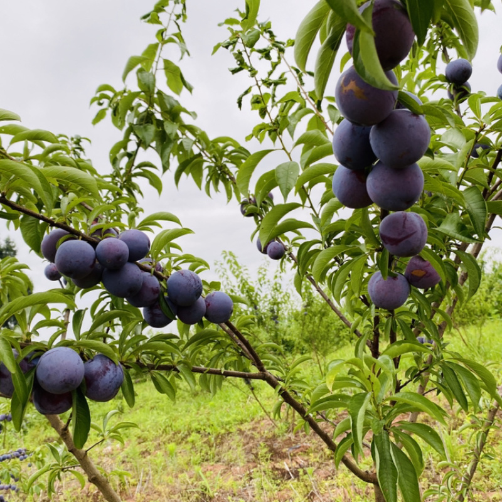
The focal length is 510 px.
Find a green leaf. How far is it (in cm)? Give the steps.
Pixel: (328, 53)
Endpoints: (317, 99), (338, 15)
Apparent span = √((338 - 317)² + (99 - 15)²) = 87 px
Actual span ≈ 7.1 cm
Depth = focal length · actual span / apparent span = 510 · 7.1 / 87 = 41.6 cm
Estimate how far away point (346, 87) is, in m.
0.41
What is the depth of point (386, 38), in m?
0.39
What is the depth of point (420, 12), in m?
0.38
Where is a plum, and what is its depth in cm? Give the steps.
Pixel: (364, 98)
Endpoints: (335, 88), (392, 109)
Apparent span = √((392 - 335)² + (109 - 88)²) = 61 px
Actual span ≈ 4.8 cm
Depth = focal length · actual span / apparent span = 510 · 4.8 / 61 = 40.1 cm
